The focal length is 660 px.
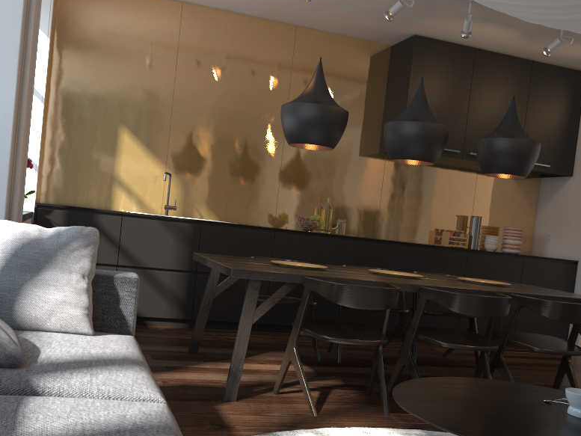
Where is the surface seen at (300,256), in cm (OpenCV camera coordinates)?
(9, 33, 563)

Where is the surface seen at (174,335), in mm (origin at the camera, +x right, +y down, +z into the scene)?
(-880, 891, 4962)

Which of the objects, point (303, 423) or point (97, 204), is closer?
point (303, 423)

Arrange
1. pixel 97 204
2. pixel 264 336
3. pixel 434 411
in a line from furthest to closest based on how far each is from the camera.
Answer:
pixel 97 204 > pixel 264 336 > pixel 434 411

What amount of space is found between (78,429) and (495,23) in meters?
5.22

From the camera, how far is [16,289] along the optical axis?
237 centimetres

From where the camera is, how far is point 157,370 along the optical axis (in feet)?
12.5

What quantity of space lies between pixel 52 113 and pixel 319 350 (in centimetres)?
300

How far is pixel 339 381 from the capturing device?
404 cm

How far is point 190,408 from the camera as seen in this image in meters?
3.12

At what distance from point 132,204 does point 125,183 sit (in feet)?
0.63

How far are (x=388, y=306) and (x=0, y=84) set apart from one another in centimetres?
207

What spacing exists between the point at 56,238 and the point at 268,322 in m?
3.20

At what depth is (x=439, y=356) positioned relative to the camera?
534 cm

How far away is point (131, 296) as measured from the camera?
2.71 m

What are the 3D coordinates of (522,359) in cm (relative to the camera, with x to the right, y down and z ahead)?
(199, 121, 565)

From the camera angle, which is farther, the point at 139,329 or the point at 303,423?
the point at 139,329

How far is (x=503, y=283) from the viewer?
4.53 metres

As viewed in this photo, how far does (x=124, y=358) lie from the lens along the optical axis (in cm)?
218

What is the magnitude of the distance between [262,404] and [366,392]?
78 cm

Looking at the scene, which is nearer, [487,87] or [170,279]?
[170,279]

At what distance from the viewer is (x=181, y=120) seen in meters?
5.98

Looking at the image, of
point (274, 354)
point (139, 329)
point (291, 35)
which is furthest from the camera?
point (291, 35)
